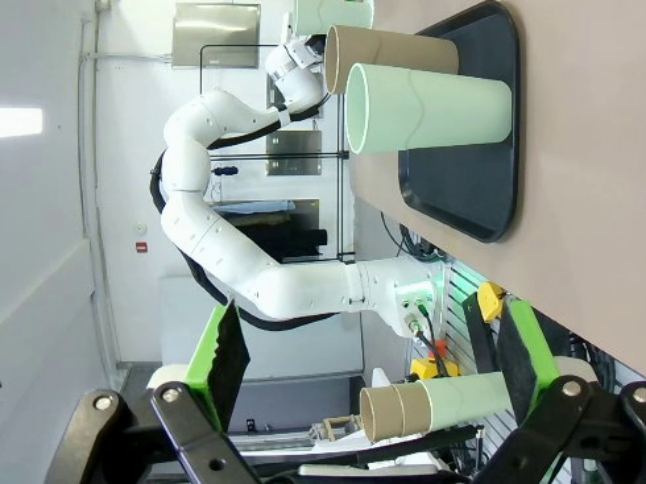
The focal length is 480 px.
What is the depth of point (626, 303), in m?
0.316
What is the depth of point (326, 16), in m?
0.949
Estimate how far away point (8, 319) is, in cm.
215.4
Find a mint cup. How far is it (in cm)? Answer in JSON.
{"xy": [401, 108], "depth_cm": 42.4}
